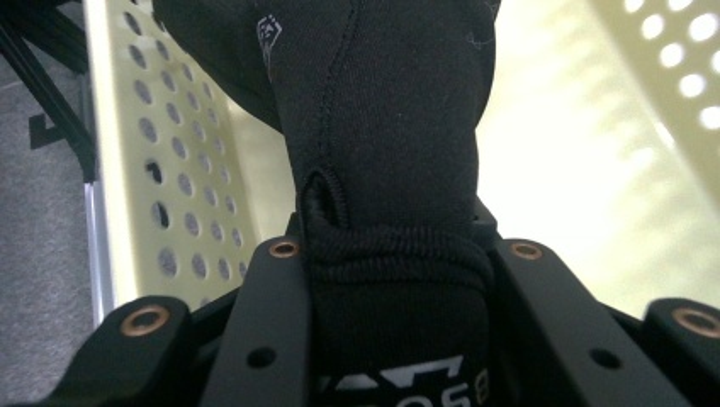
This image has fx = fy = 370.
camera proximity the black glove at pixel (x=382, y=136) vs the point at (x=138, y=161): The black glove at pixel (x=382, y=136).
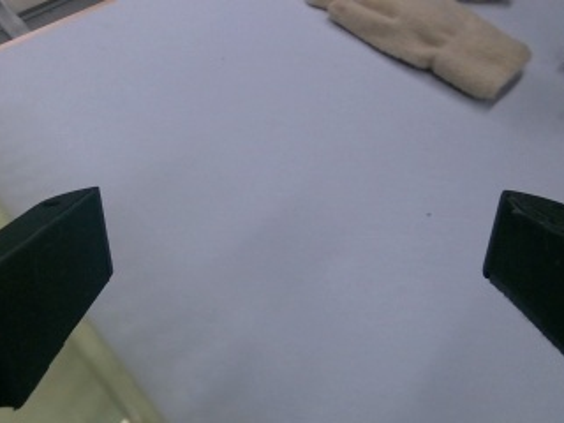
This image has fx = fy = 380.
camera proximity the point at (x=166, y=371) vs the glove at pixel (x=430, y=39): The point at (x=166, y=371).
